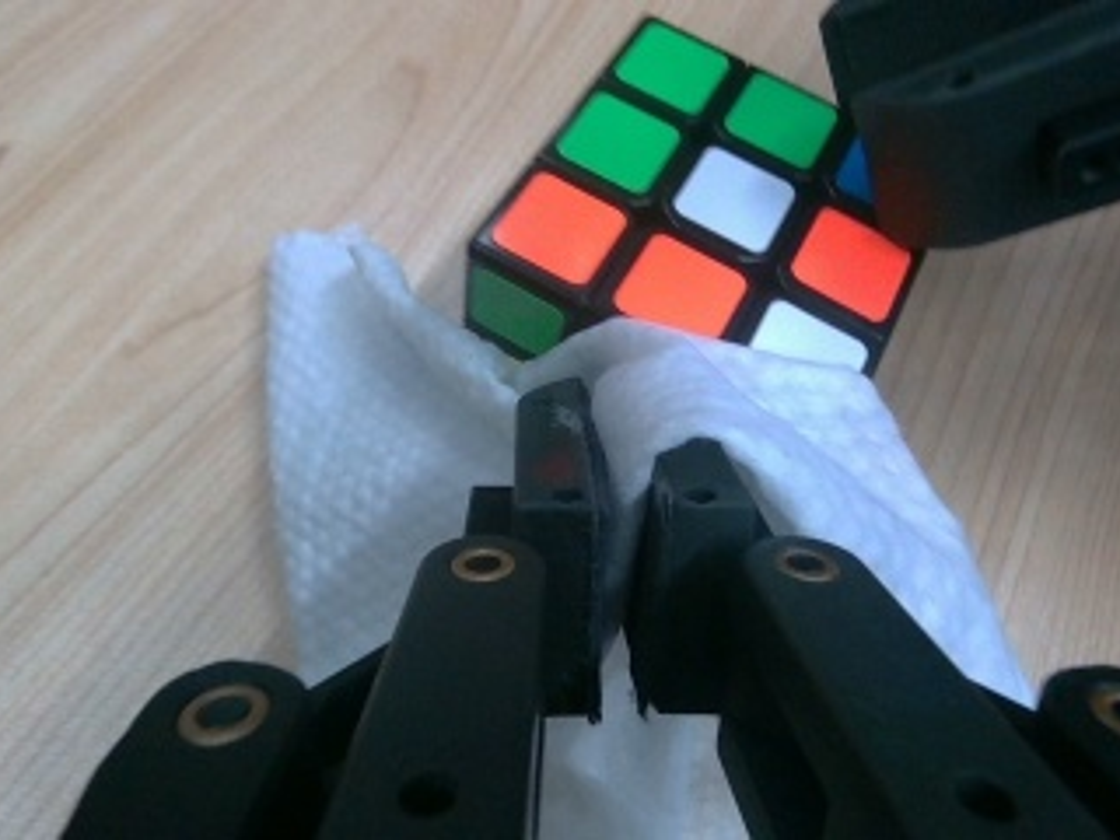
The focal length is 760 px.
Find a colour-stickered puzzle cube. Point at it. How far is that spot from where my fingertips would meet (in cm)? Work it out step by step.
Where the fingertips would meet: at (593, 471), depth ≈ 11.4 cm
Colour-stickered puzzle cube: at (680, 218), depth ≈ 10.6 cm
Forward = object depth − fingertip depth = 10.6 − 11.4 = -0.8 cm
Right of the fingertips ≈ 1.2 cm
Down from the fingertips ≈ -3.6 cm
Total distance = √(forward² + right² + down²) = √((-0.8)² + 1.2² + (-3.6)²) = 3.9 cm
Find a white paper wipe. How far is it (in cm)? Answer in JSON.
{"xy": [390, 393], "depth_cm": 12.7}
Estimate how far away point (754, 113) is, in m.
0.114
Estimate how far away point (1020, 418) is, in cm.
16.3
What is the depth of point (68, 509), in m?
0.139
